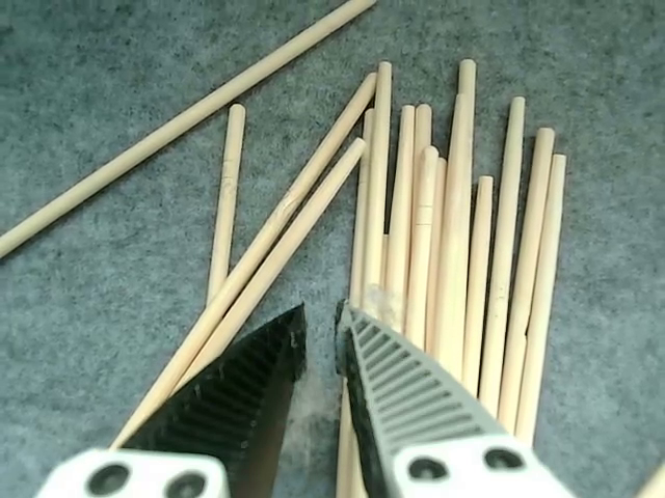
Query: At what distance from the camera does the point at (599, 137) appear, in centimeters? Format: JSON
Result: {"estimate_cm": 15.2}
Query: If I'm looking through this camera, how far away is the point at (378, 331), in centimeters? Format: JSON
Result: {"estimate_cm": 11.8}
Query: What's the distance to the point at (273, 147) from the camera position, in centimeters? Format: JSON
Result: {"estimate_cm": 15.2}
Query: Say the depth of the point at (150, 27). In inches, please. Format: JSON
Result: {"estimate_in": 6.1}
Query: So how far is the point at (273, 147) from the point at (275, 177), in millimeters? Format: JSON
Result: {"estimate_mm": 10}
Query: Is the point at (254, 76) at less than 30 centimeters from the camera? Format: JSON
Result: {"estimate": true}
